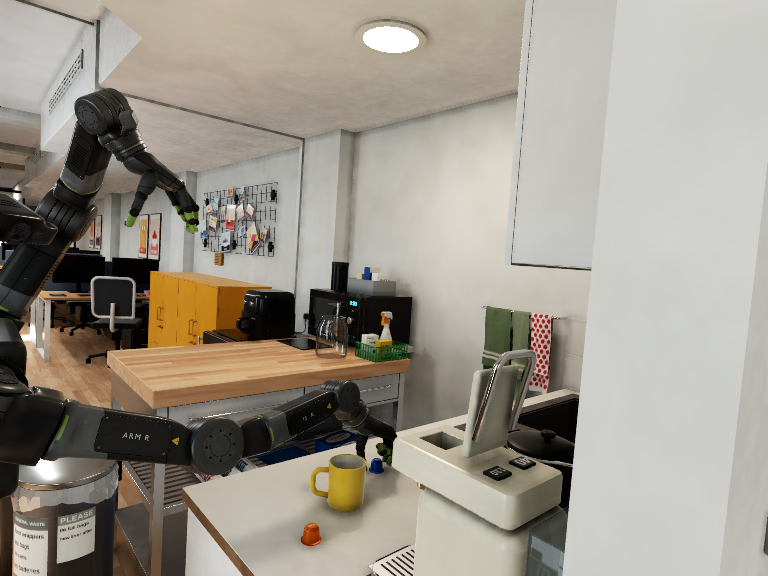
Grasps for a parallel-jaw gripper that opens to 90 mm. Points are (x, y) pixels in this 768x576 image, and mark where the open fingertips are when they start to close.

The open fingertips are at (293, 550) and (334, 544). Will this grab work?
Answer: No

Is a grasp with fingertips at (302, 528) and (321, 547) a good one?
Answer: Yes

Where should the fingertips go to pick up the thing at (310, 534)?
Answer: [[291, 540], [330, 535]]

